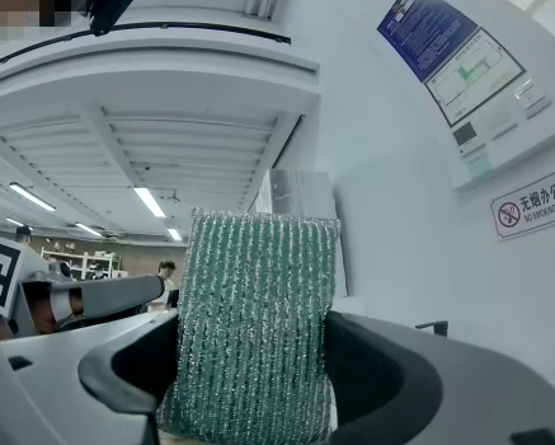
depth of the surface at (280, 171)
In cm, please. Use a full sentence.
Along the camera's viewing axis, the surface at (280, 171) is 98.2 cm out.

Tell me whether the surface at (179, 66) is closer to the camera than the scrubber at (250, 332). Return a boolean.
false

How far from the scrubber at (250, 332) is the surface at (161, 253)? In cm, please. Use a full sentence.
The scrubber at (250, 332) lies at a distance from the surface at (161, 253) of about 603.5 cm.

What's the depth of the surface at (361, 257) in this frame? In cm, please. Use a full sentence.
In camera coordinates, the surface at (361, 257) has a depth of 88.5 cm.

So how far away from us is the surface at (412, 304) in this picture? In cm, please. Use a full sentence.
From the viewpoint of this photo, the surface at (412, 304) is 60.3 cm away.

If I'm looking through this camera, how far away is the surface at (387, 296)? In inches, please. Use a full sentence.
The distance between the lens and the surface at (387, 296) is 28.0 in.

